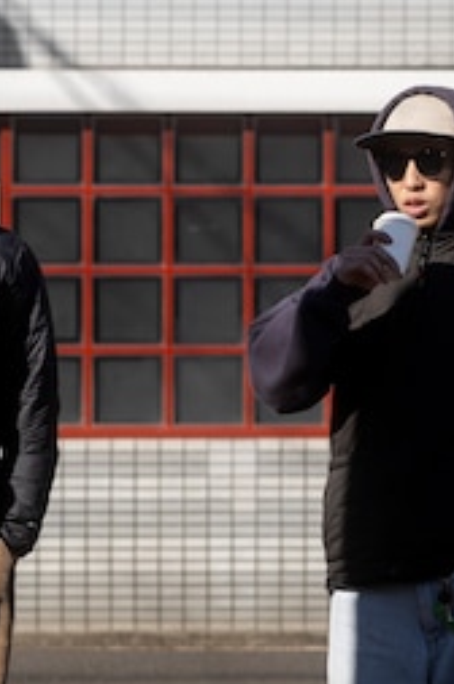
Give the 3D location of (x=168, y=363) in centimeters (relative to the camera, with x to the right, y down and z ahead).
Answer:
(-30, 11, 2381)

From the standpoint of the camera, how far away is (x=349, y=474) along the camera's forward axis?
926 cm

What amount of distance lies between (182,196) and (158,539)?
5.92ft

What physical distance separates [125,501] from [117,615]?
22.4 inches

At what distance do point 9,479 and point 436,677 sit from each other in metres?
0.95

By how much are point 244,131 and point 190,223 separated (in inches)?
21.7

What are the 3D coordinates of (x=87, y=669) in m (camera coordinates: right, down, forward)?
(-0.63, 1.48, 21.03)

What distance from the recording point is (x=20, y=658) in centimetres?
2179

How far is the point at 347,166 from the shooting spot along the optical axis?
23.8 metres

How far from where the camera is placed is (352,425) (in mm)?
9266

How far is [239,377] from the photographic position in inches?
940

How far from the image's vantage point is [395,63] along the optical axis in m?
23.8

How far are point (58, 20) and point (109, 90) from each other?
58 centimetres

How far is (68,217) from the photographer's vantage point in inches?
937

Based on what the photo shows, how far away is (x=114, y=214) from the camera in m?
23.8

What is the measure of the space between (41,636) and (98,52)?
9.97 feet

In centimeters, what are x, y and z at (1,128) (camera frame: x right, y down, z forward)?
(-114, -108, 2364)

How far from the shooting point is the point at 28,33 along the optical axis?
78.1ft
